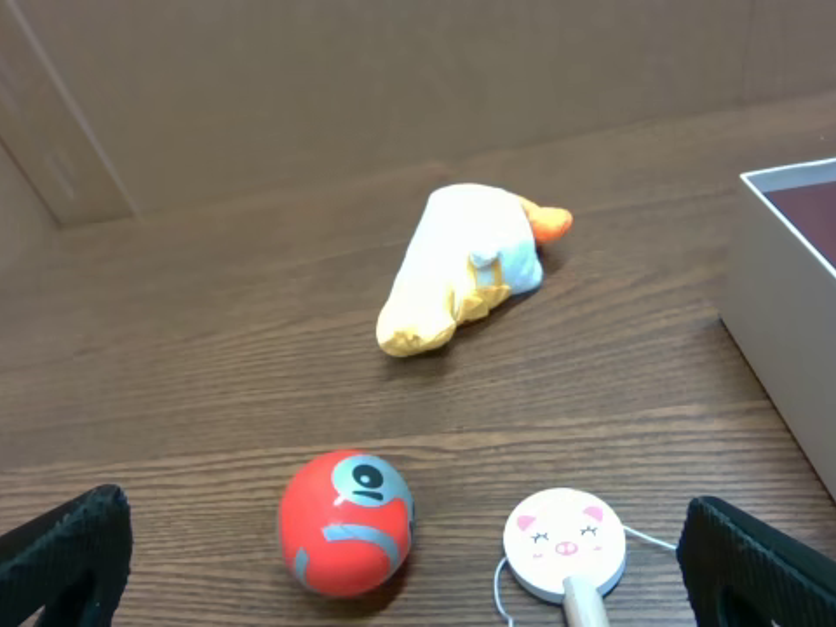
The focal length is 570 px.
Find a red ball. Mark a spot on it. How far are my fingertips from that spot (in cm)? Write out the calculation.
Where the fingertips would meet: at (404, 516), depth ≈ 9.5 cm
Red ball: at (347, 505), depth ≈ 22.1 cm
Ahead = object depth - fingertip depth = 22.1 - 9.5 = 12.6 cm
Right of the fingertips ≈ -2.4 cm
Down from the fingertips ≈ 4.1 cm
Straight-line distance = √(ahead² + right² + down²) = √(12.6² + (-2.4)² + 4.1²) = 13.5 cm
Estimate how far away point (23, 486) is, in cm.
35.0
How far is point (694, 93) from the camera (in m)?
0.540
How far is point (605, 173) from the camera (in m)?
0.498
